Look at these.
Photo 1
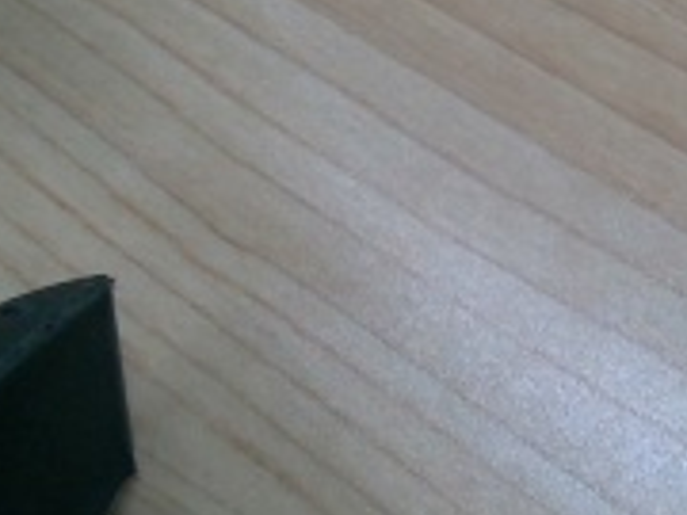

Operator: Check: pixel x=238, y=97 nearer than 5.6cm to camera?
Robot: No.
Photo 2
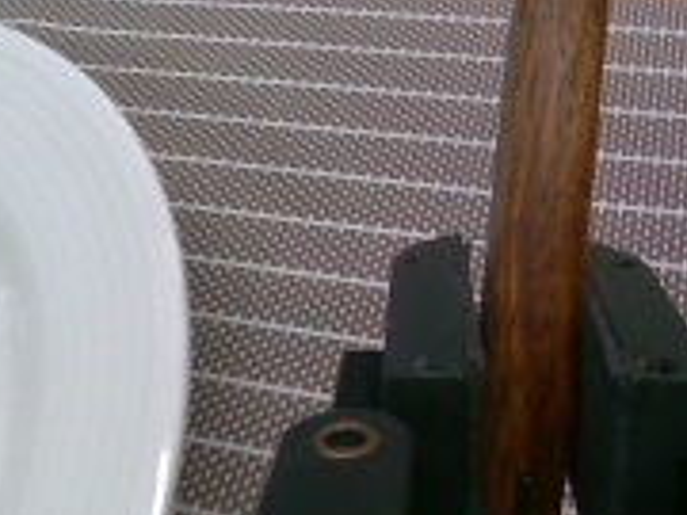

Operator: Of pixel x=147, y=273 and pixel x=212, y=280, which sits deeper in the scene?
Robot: pixel x=212, y=280
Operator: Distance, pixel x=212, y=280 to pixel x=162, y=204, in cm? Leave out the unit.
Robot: 3.6
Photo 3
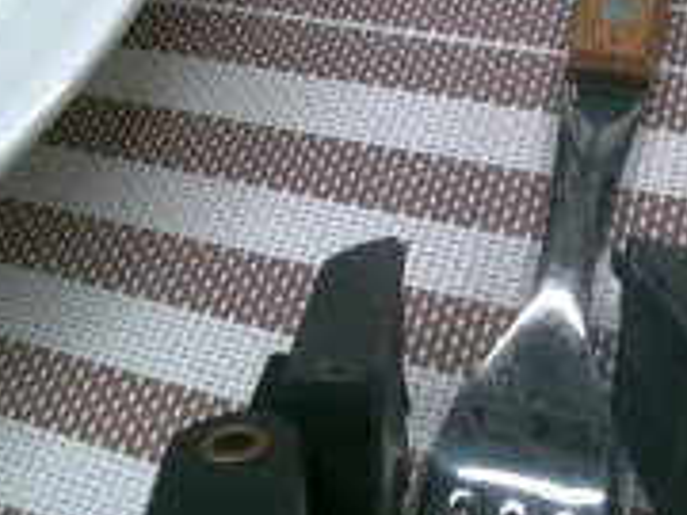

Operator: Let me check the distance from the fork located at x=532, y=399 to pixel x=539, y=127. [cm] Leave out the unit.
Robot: 5.5
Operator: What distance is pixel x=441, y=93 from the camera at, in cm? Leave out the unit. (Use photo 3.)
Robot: 13.6
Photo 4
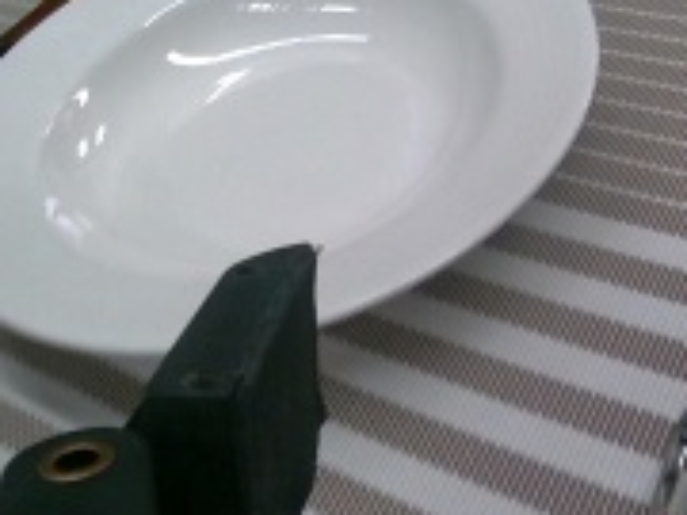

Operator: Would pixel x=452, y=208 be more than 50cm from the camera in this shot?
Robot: No.
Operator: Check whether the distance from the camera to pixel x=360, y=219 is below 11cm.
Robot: No.
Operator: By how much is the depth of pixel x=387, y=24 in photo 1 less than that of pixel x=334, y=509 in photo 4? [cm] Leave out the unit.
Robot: 8.1
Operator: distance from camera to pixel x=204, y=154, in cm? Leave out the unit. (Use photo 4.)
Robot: 29.6
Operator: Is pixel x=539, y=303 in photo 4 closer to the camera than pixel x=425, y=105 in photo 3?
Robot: No.
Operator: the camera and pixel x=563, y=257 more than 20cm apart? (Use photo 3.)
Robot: No.
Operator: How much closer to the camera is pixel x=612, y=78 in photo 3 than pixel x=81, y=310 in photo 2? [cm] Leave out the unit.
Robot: 2.4
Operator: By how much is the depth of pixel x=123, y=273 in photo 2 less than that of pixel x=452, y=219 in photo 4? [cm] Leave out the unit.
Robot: 6.8
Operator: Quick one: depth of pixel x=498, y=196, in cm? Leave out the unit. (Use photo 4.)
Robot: 21.1
